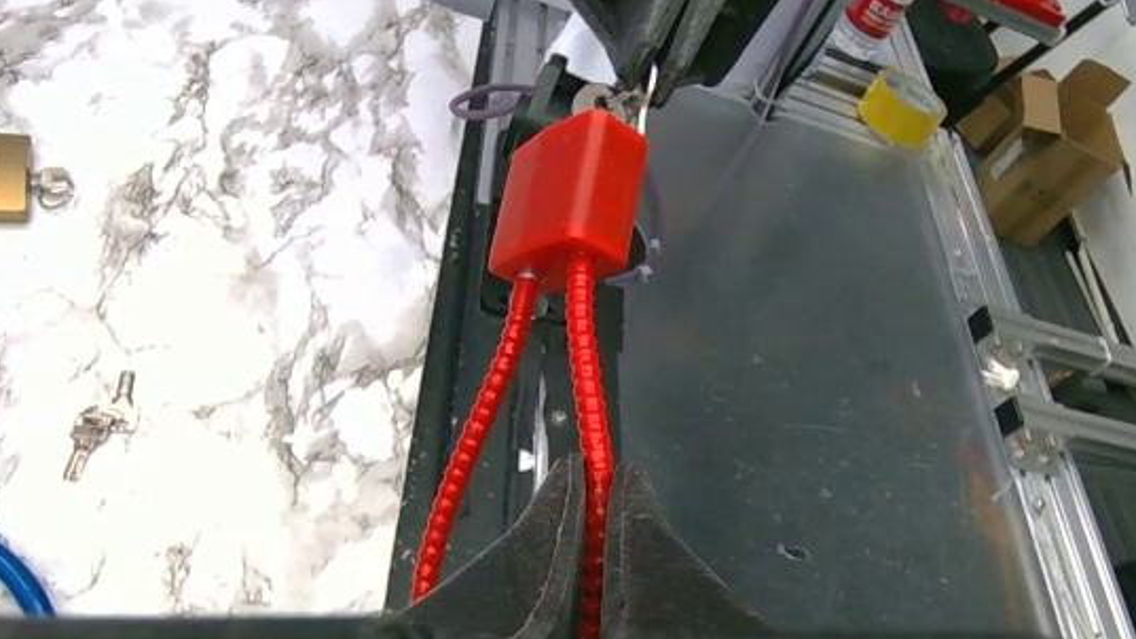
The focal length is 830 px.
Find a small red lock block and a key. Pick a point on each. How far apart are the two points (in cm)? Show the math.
Small red lock block: at (574, 185), depth ≈ 16.7 cm
Key: at (89, 432), depth ≈ 46.4 cm
Difference in the image plane ≈ 30.5 cm
Depth difference = 46.4 - 16.7 = 29.7 cm
Distance = sqrt(difference in the image plane^2 + depth difference^2) = sqrt(30.5^2 + 29.7^2) = 42.6 cm
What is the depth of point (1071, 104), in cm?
254.7
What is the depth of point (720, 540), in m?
0.59
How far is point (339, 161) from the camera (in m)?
0.64
